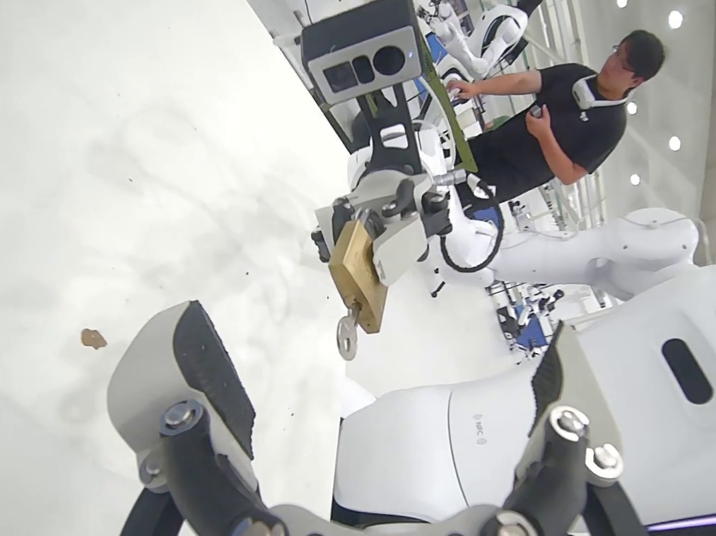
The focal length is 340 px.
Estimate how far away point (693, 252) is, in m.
0.456
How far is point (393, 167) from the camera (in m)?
0.258
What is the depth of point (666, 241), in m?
0.459
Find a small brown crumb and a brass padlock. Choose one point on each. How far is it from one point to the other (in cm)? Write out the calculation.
Small brown crumb: at (93, 338), depth: about 19.3 cm
Brass padlock: at (358, 275), depth: about 14.6 cm
Offset across the image: about 16.7 cm
Depth offset = 19.3 - 14.6 = 4.7 cm
Distance = sqrt(offset across the image^2 + depth offset^2) = sqrt(16.7^2 + 4.7^2) = 17.3 cm
